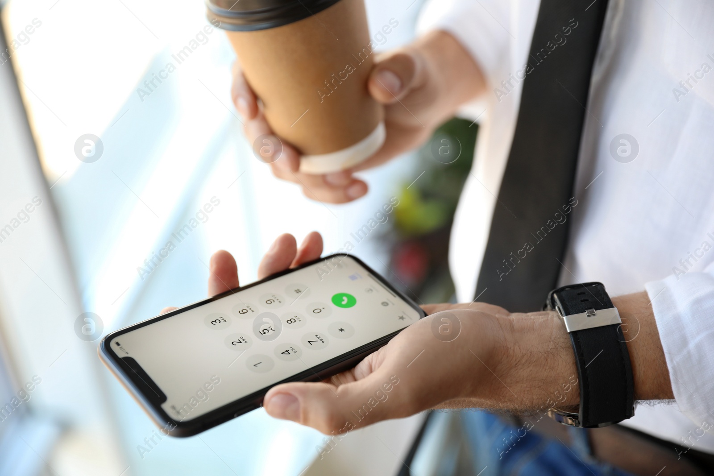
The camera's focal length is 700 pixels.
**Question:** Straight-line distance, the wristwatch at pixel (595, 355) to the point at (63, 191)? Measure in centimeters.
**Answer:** ~28.6 cm

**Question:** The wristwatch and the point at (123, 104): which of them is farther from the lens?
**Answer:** I'd go with the point at (123, 104).

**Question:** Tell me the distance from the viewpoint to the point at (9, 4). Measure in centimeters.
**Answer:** Approximately 33.3 cm.

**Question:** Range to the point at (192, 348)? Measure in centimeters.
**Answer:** It's about 30.8 cm away.

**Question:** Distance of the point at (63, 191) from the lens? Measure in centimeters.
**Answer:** Close to 38.5 cm.

